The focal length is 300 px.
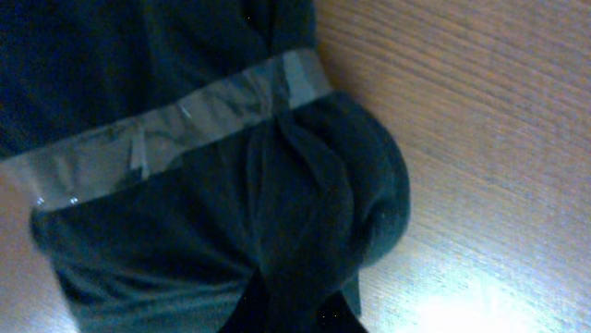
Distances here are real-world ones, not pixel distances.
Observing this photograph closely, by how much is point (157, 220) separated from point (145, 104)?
1.88 inches

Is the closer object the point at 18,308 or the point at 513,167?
the point at 513,167

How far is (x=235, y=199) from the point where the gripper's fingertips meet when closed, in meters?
0.037

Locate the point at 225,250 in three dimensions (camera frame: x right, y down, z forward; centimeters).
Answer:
(-2.9, 3.4, 12.3)

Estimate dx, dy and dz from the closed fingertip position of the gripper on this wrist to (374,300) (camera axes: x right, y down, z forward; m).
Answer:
(0.034, 0.022, 0.031)

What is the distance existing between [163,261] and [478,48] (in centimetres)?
14.6

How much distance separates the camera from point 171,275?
129mm

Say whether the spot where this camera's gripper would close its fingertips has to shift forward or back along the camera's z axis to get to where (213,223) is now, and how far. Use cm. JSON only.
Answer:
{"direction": "forward", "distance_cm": 2.6}

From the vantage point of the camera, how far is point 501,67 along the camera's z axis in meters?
0.101

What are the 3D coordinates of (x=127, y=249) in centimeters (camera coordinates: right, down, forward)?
(-7.4, 3.6, 13.0)

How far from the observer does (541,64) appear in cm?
9.8

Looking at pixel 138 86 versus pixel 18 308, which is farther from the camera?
pixel 18 308

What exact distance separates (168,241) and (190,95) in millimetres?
62

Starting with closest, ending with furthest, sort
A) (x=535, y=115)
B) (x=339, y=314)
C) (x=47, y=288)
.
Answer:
1. (x=339, y=314)
2. (x=535, y=115)
3. (x=47, y=288)

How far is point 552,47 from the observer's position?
0.318 ft

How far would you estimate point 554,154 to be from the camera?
0.104 metres

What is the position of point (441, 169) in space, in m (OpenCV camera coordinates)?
(0.054, 0.001, 0.111)

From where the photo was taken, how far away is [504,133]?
0.344 feet

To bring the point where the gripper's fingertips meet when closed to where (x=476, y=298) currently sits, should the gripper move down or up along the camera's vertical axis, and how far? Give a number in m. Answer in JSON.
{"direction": "down", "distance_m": 0.019}

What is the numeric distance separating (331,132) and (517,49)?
67 mm

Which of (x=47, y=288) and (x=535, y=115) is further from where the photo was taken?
(x=47, y=288)

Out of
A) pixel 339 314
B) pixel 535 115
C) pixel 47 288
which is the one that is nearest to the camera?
pixel 339 314

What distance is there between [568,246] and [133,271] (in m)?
0.175

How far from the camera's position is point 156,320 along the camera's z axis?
0.141 m

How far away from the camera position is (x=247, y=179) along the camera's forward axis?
0.113m

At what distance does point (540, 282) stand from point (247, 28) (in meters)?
0.144

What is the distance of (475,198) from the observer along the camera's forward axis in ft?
0.364
